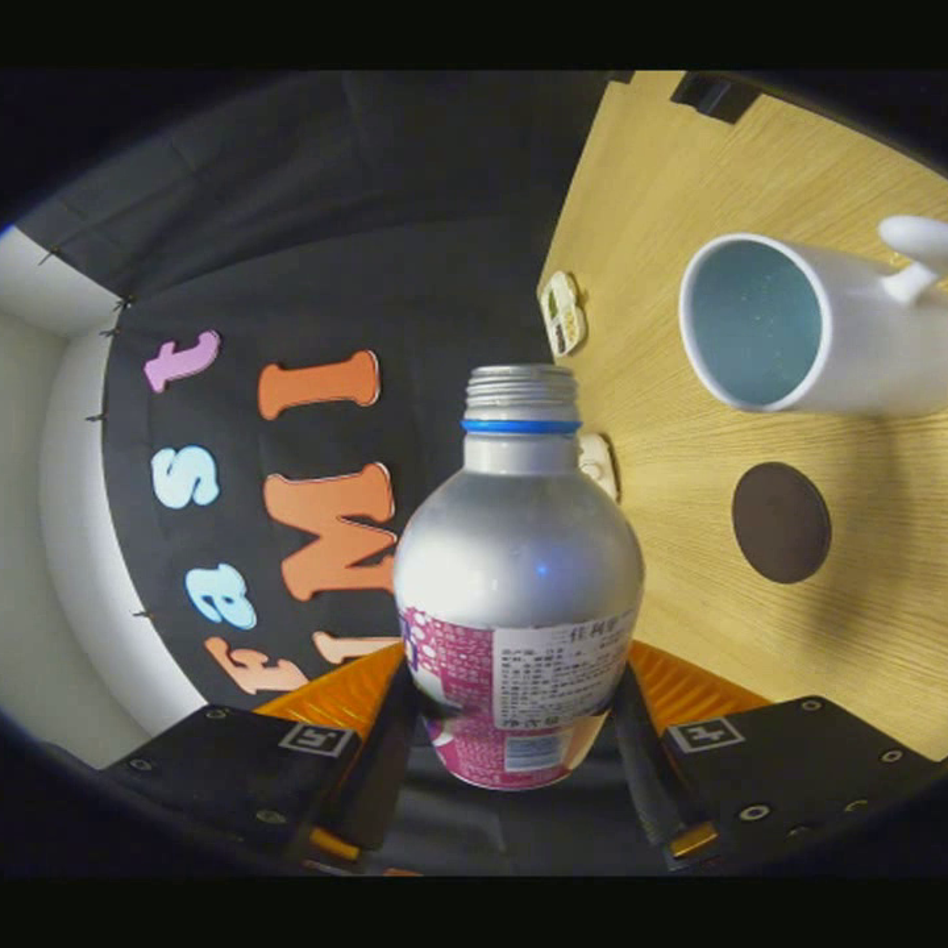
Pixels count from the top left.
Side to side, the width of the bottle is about 5.7 centimeters.
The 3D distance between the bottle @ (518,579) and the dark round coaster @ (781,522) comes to 18.8 centimeters.
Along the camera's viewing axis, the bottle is 8.3 centimeters out.
